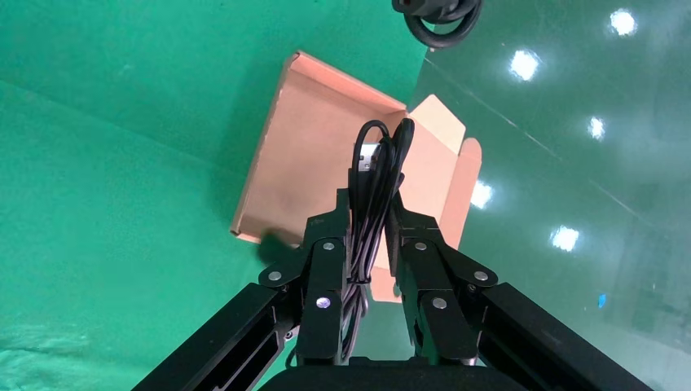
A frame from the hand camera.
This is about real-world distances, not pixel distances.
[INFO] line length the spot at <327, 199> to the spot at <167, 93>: 24.6 cm
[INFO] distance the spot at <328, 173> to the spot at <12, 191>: 35.5 cm
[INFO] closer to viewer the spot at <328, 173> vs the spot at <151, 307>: The spot at <151, 307>
